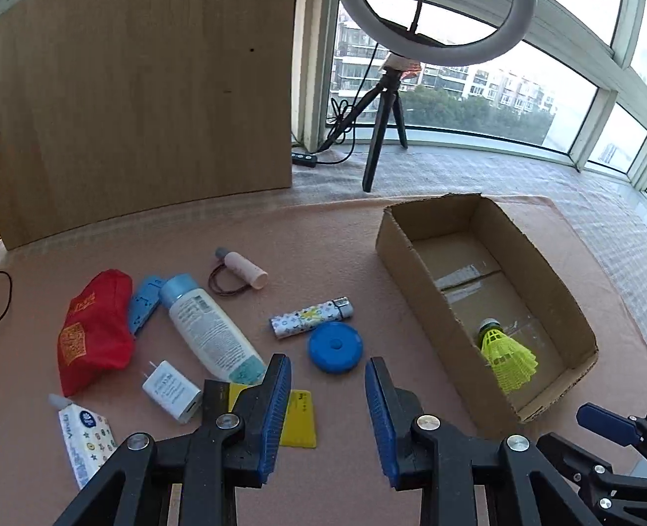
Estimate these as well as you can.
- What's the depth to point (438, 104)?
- The camera is 56.1 cm from point (438, 104).
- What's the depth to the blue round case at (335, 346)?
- The camera is 26.4 cm from the blue round case at (335, 346).
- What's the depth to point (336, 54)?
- The camera is 42.8 cm from point (336, 54).
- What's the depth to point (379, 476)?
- The camera is 19.9 cm from point (379, 476).
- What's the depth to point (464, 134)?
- The camera is 62.3 cm from point (464, 134).
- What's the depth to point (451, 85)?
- The camera is 53.1 cm from point (451, 85).
